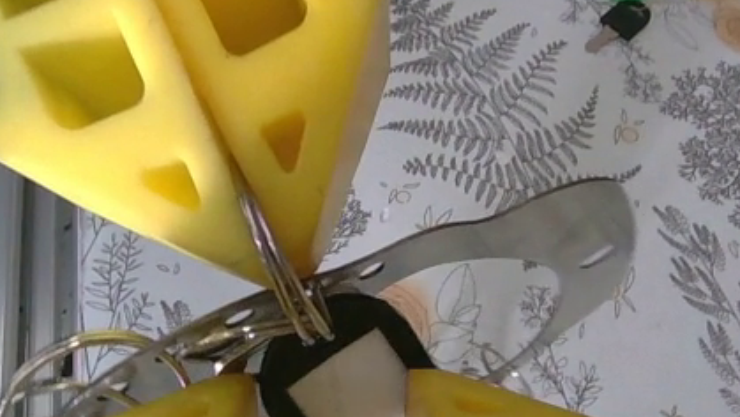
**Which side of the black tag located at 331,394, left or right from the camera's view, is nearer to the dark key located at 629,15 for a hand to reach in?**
right

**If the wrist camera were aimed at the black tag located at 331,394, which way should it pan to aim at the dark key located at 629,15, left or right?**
right

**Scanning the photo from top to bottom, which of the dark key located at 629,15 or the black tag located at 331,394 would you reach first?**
the dark key

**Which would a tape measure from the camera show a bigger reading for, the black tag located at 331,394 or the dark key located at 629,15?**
the dark key

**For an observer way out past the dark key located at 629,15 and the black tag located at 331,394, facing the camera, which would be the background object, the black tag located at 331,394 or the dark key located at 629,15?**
the black tag

